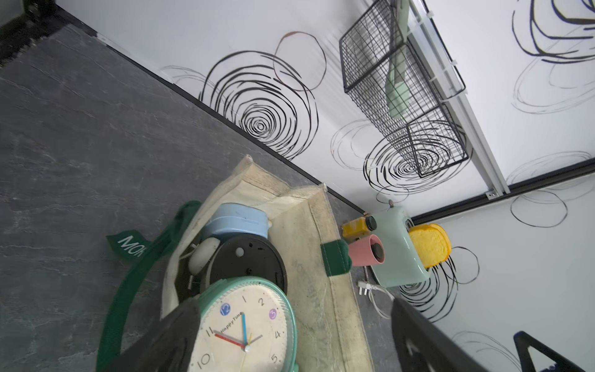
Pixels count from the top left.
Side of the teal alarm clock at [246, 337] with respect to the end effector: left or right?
Left.

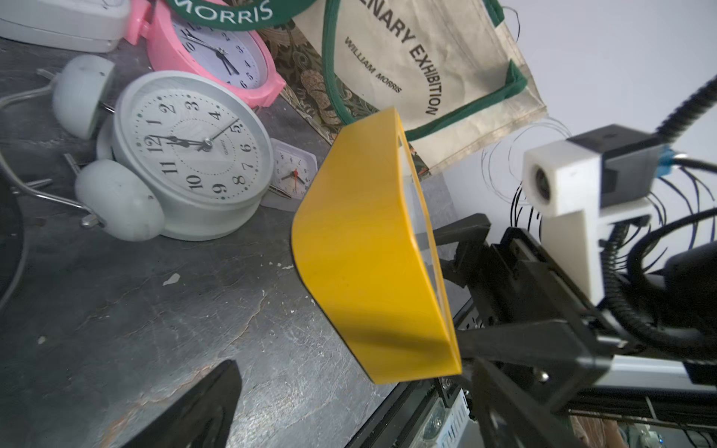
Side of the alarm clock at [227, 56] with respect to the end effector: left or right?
Left.

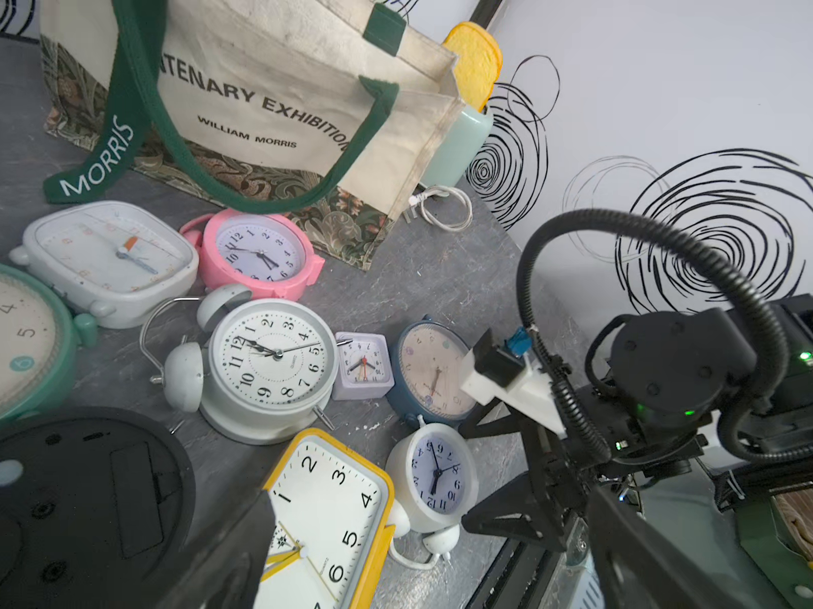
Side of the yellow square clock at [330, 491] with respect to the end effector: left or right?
Left.

